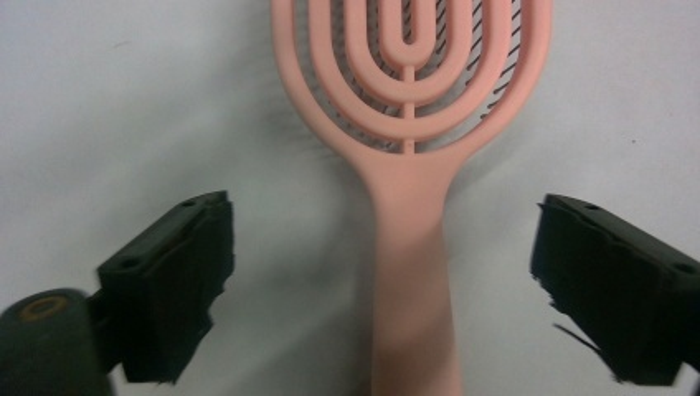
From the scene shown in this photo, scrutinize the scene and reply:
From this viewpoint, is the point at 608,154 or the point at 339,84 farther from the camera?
the point at 608,154

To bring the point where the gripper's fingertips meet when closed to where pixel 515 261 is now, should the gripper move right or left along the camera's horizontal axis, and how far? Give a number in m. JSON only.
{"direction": "right", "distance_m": 0.050}

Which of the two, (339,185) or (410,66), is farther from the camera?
(339,185)

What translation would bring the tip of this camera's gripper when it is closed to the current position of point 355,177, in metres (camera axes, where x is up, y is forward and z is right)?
(0.015, 0.013, -0.008)

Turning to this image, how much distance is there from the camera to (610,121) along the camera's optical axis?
129mm

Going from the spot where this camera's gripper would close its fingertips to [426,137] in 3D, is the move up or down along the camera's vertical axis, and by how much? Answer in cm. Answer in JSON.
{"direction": "up", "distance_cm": 2.5}

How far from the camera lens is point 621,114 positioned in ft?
0.425

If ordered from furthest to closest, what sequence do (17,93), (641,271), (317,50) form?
1. (17,93)
2. (317,50)
3. (641,271)

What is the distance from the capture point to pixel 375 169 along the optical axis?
0.331 ft

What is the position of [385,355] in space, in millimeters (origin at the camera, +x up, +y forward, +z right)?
(-43, 98, 10)

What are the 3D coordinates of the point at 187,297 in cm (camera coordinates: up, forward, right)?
(-2.0, 7.1, -3.2)

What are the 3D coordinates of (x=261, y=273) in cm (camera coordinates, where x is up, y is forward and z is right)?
(-2.6, 12.5, -3.1)

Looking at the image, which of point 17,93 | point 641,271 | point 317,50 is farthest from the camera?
point 17,93

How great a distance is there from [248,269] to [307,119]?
0.059 meters

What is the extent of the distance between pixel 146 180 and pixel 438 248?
0.100m

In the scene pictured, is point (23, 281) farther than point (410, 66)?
Yes

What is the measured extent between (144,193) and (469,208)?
0.114 meters

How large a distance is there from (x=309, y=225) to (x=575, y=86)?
108mm

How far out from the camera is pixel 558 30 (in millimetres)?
129

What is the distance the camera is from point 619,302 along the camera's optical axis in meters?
0.067

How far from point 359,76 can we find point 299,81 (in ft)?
0.055

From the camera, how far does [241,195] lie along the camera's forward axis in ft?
0.410

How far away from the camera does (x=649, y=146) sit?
0.130 m

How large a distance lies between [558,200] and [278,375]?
106 mm

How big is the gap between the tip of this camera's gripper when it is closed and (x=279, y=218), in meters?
0.036

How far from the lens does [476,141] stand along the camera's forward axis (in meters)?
0.100

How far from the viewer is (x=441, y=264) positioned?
0.101 metres
